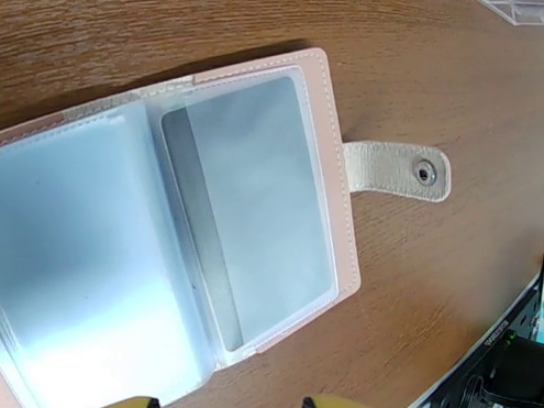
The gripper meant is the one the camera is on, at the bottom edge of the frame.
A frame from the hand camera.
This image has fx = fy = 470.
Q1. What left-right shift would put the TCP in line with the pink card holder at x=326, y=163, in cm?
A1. 3.3 centimeters to the right

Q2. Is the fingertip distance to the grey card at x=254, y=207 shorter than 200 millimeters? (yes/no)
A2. yes

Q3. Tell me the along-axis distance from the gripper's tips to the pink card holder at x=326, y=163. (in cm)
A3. 10.1 centimeters

